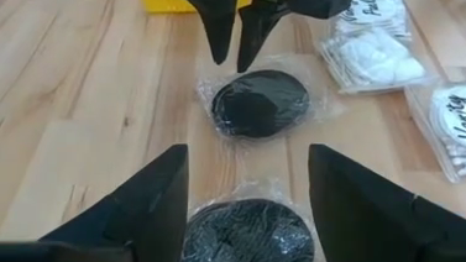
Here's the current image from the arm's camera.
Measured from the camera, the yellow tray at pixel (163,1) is 488 mm away.
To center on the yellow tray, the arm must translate left.
